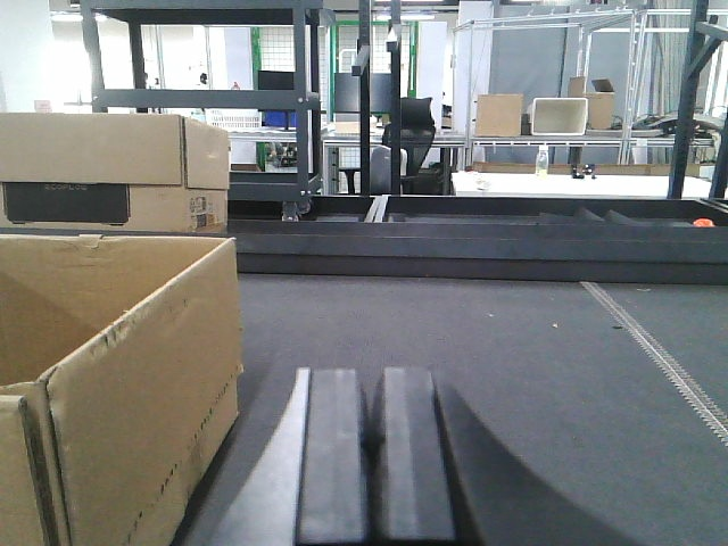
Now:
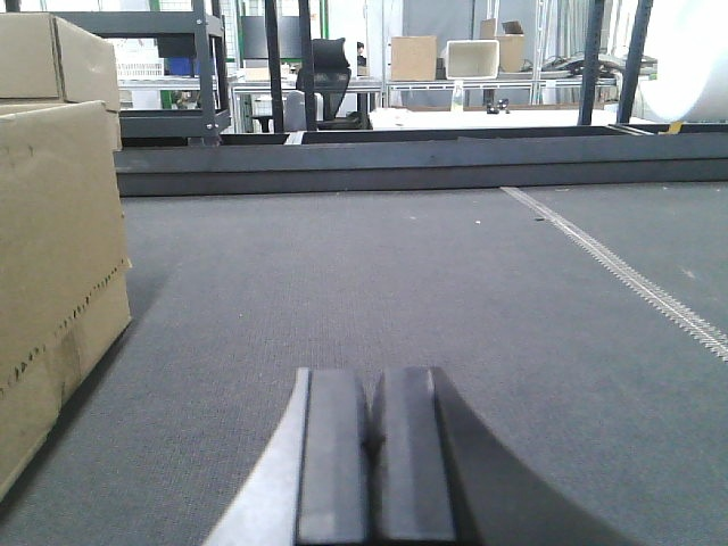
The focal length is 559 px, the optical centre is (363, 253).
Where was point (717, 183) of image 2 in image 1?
out of view
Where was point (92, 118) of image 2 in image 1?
[226, 257]
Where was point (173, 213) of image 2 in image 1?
[271, 294]
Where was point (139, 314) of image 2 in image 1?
[244, 408]
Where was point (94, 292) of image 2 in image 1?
[216, 402]
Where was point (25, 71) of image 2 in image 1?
[156, 161]
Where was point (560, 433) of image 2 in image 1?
out of view
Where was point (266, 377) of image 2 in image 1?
hidden
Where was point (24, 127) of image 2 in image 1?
[182, 287]
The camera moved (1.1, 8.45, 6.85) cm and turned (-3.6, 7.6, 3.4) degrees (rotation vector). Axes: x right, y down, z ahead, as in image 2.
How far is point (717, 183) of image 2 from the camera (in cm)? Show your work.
Same point in image 1: out of view, so can't triangulate
Depth ≈ 100.0 cm
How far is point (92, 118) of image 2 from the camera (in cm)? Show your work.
Same point in image 1: (226, 257)
Lens distortion: small
Corrected for the turn = (226, 257) rotated by (3.6, -7.6, -3.4) degrees = (144, 232)
Shift in y = 232 - 118 = 114 px
Pixels from centre = 232 - 253 = -21 px
Depth = (focal length * move down - pixels from centre * move ahead) / shift = (559 * 8.45 - (-21) * 6.85) / 114 = (4723.55 - (-143.85)) / 114 = 4867.4 / 114 = 42.7 cm
